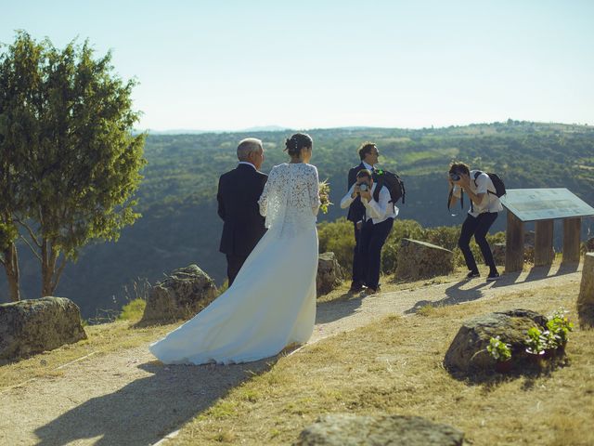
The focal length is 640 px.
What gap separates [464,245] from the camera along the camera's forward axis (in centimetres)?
1033

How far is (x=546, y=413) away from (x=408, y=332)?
8.80 ft

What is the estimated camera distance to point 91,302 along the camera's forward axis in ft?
161

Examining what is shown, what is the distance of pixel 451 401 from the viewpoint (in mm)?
4500

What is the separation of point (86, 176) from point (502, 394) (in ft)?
37.9

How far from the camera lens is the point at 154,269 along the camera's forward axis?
55.0 m

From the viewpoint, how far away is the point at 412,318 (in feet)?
24.4

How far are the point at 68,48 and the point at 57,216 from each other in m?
3.81

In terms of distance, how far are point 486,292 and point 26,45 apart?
1124 centimetres

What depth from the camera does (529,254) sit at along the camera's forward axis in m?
12.7

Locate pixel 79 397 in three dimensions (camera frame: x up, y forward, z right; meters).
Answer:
(-1.58, 5.83, -1.97)

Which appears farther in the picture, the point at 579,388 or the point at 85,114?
the point at 85,114

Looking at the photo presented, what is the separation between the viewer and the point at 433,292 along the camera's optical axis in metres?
9.80

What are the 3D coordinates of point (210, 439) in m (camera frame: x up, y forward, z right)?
(-1.50, 4.45, -0.60)

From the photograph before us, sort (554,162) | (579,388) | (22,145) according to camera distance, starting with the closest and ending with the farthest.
(579,388)
(22,145)
(554,162)

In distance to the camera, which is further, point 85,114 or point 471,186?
point 85,114

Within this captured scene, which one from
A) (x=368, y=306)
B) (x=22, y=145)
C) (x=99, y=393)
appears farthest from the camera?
(x=22, y=145)

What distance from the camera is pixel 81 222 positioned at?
47.1 feet

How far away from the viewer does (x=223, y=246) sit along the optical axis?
725cm

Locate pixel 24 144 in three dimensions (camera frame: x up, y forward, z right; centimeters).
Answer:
(162, 1326, -561)

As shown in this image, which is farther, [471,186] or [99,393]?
[471,186]

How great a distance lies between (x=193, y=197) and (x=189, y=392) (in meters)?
64.5

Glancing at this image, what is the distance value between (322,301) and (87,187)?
263 inches
